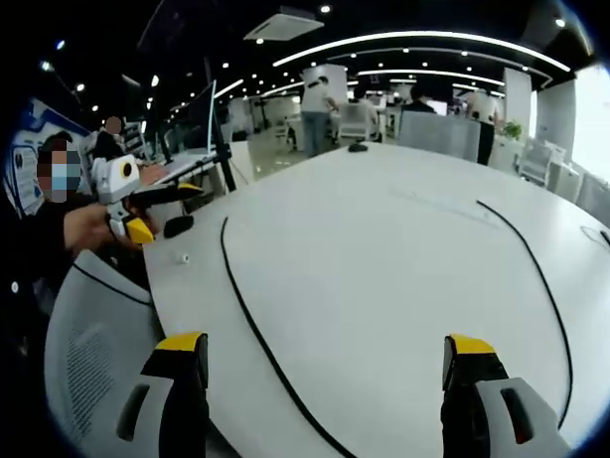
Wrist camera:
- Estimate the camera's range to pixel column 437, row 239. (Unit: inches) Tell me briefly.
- The distance between the lens and pixel column 437, row 239 is 13.2 in.
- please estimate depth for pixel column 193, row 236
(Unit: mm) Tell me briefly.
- In camera coordinates, pixel column 193, row 236 has a depth of 471 mm.
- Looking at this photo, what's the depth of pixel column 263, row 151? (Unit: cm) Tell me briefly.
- Pixel column 263, row 151 appears at a camera distance of 461.0 cm.
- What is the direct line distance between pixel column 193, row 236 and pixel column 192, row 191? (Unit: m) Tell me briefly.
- Taking depth into account, pixel column 193, row 236 and pixel column 192, row 191 are 0.214 m apart.
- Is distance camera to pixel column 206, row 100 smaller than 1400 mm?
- Yes
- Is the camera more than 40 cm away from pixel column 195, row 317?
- No
